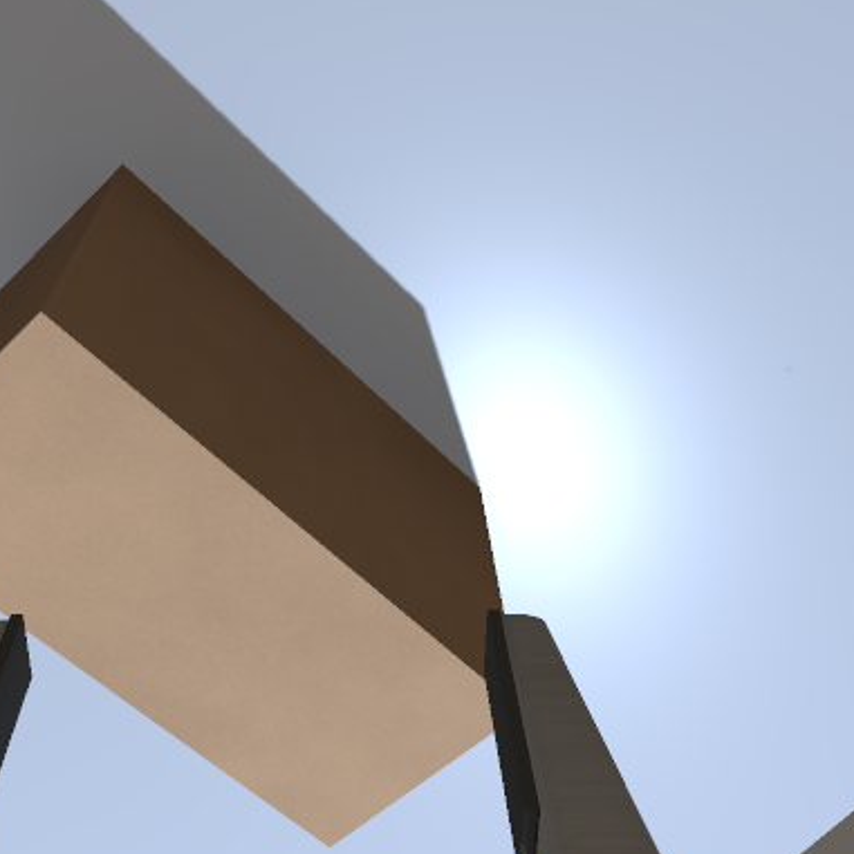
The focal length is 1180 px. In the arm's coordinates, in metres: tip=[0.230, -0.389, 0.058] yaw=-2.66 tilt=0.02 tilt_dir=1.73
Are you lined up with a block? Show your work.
Block: at (205, 516)
Spot straight below the gripper: (299, 214)
Gap right in the picture ≈ -0.015 m
Gap up in the picture ≈ -0.029 m
Picture right, in the arm's axes = (cos(yaw), sin(yaw)) = (cos(-2.66), sin(-2.66)) = (-0.886, -0.463)
Picture up, in the arm's axes = (-sin(yaw), cos(yaw)) = (0.463, -0.886)
Move = gap right × picture right + gap up × picture up = -0.015 × (-0.886, -0.463) + (-0.029) × (0.463, -0.886) = (0.000, 0.033) m
New position = tip + move = (0.230, -0.389) + (0.000, 0.033) = (0.230, -0.356) m
Distance to move = √(0.000² + 0.033²) = 0.033 m
Lined up (within 0.02 m)? 0.033 ≥ 0.02, so no
